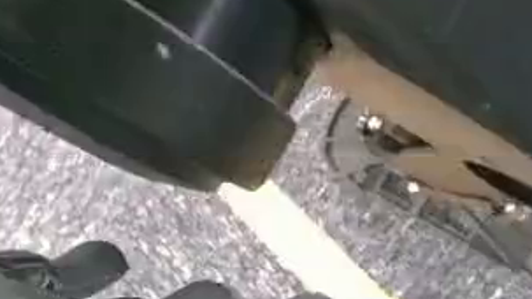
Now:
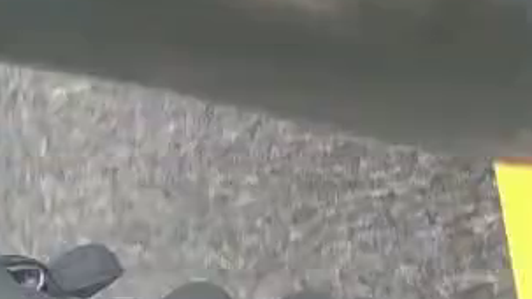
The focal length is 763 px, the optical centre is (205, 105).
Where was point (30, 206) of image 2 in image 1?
[4, 186]
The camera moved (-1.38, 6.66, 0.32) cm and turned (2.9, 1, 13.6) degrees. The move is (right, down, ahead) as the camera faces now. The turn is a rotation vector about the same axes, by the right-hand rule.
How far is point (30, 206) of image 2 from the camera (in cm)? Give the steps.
Match in image 1: (4, 186)
Lens distortion: small
With the camera's turn undone = (4, 186) rotated by (-2.9, -1, -13.6) degrees = (18, 273)
Parallax in y = 273 − 206 = 67 px
Pixels from centre = 273 − 105 = 168 px
Depth = (focal length × move down − pixels from centre × move ahead) / parallax = (763 × 6.66 − 168 × 0.32) / 67 = (5081.58 − 53.76) / 67 = 5027.82 / 67 = 75.0 cm
